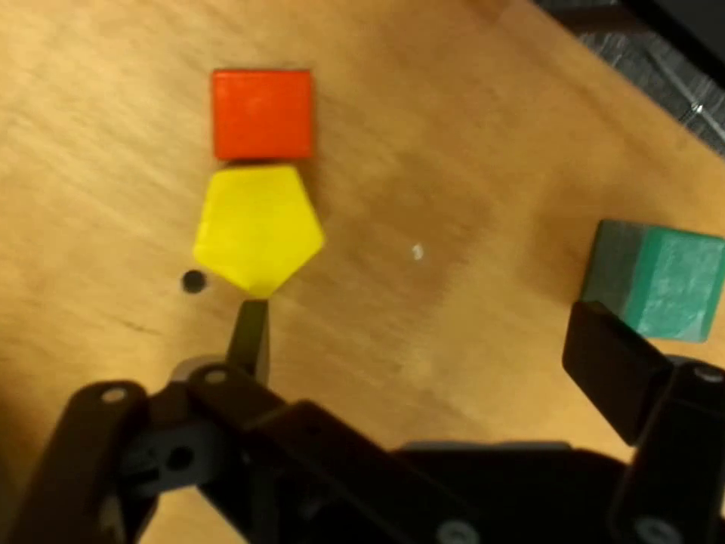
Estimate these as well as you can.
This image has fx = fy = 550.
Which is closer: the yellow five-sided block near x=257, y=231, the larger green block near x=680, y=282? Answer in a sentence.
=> Comparing the yellow five-sided block near x=257, y=231 with the larger green block near x=680, y=282, the nearer to the camera is the yellow five-sided block.
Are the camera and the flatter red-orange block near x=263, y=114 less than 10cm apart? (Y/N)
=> N
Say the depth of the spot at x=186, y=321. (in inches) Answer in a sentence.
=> In camera coordinates, the spot at x=186, y=321 has a depth of 8.0in.
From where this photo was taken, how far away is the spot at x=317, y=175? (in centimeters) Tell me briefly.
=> Measured from the camera, the spot at x=317, y=175 is 20.5cm away.
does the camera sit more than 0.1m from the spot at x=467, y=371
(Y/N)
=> Y
